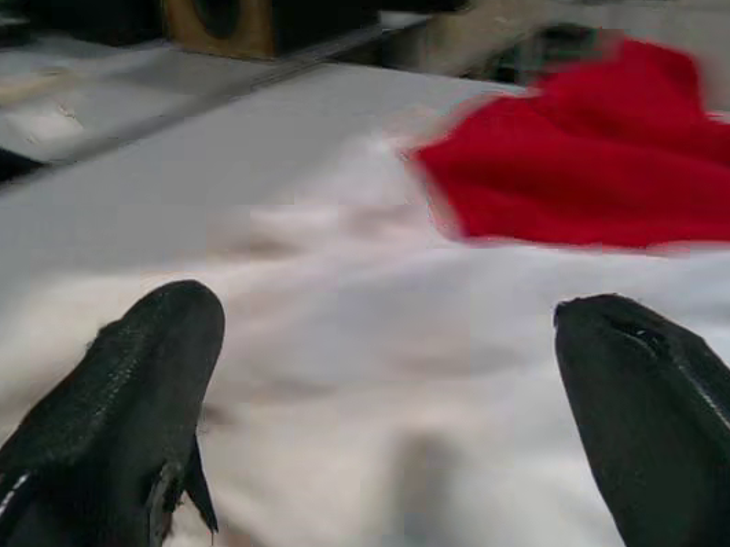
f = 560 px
Q: what is distance of the white garment at (x=421, y=395) to the camera
A: around 16.5 cm
Q: Could you check which is nearer to the camera, the spot at pixel (x=202, y=333) or the spot at pixel (x=19, y=68)?
A: the spot at pixel (x=202, y=333)
Q: How far is the spot at pixel (x=98, y=404) located from the spot at pixel (x=299, y=527)?
A: around 10.3 cm
Q: Say the depth of the spot at pixel (x=299, y=527).
A: around 14.9 cm
